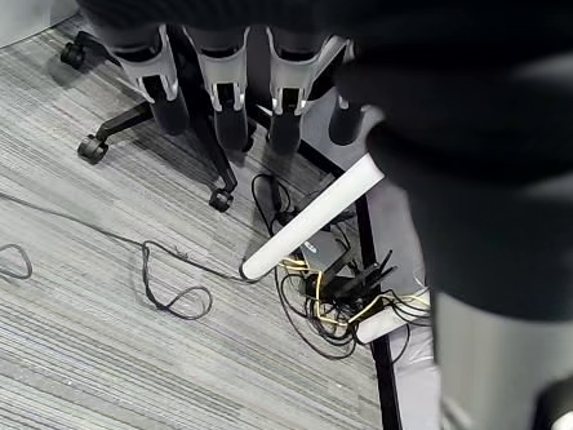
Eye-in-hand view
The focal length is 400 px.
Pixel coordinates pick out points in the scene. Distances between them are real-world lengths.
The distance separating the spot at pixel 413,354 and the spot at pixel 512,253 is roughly 98.3 cm.
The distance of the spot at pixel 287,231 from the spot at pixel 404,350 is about 42.1 cm.
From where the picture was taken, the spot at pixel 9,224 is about 63.8 cm away.
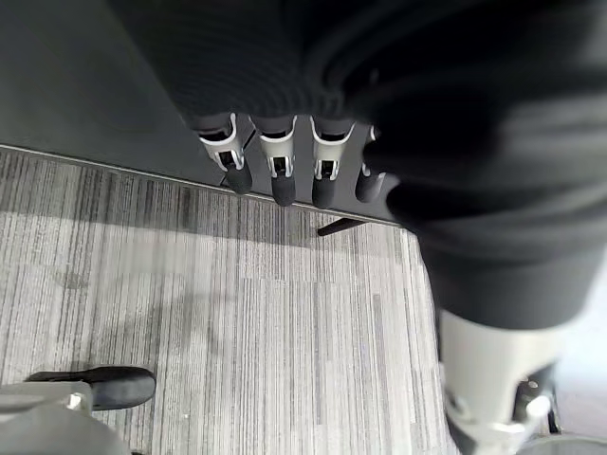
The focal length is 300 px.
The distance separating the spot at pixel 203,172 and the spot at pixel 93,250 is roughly 33.5 cm.
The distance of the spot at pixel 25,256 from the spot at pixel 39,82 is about 40.4 cm.
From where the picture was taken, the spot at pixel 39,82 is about 22.3 cm away.
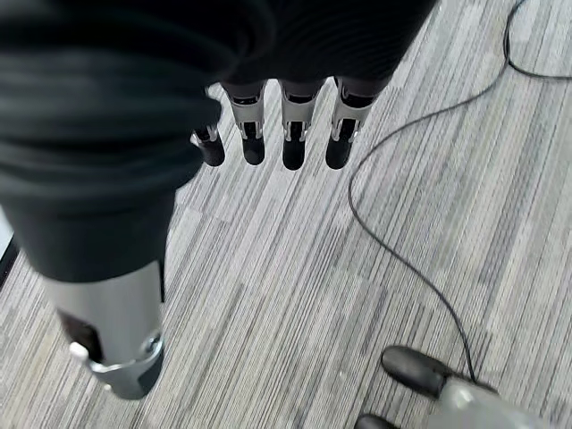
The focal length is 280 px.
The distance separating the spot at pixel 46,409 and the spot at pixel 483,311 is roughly 128.8 cm.
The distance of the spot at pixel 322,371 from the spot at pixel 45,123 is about 65.0 cm.
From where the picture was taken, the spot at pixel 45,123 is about 4.4 cm away.
